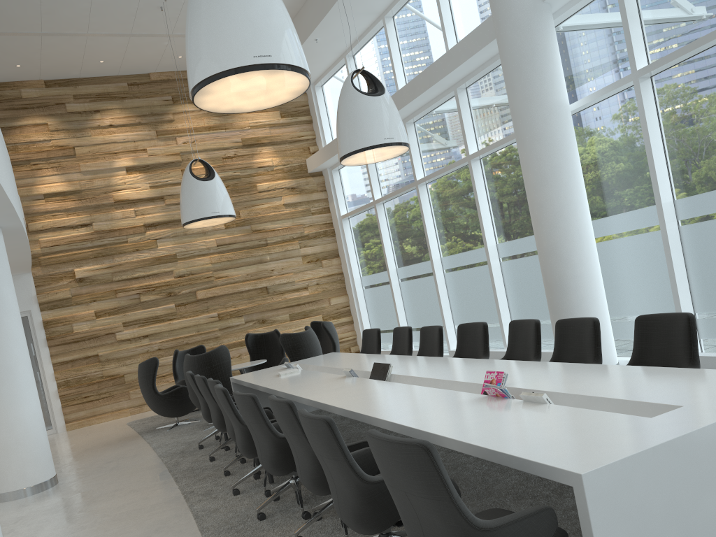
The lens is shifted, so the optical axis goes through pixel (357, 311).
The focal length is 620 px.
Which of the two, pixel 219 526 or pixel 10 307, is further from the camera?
pixel 10 307

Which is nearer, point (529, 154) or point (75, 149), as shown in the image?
point (529, 154)

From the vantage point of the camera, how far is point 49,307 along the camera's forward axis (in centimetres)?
1182

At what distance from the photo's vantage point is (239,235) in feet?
43.0

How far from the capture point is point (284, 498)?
196 inches

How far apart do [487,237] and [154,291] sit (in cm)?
682

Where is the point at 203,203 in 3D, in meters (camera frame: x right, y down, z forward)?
(-2.42, -1.69, 9.69)

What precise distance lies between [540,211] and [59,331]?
9267 mm

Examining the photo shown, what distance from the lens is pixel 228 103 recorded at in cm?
461

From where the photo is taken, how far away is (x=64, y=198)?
1199 centimetres

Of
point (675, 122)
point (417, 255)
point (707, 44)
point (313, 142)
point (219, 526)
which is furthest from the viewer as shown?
point (313, 142)

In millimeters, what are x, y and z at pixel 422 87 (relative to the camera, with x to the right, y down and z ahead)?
(988, -3417, 9471)

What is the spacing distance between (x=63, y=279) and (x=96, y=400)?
2.42 meters

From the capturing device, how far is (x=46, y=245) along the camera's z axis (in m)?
11.8

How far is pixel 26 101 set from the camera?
38.7 ft

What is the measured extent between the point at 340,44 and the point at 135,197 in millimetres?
5009

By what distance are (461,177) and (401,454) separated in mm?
8246

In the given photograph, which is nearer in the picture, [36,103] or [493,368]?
[493,368]

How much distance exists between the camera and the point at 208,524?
473 cm

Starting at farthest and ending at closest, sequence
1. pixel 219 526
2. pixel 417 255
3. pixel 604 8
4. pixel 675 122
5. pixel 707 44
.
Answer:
pixel 417 255
pixel 604 8
pixel 675 122
pixel 707 44
pixel 219 526

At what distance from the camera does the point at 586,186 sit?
7.64m

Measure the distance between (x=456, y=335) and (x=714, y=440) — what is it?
851 centimetres

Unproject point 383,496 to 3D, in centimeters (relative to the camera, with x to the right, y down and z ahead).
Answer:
(12, 90, 302)
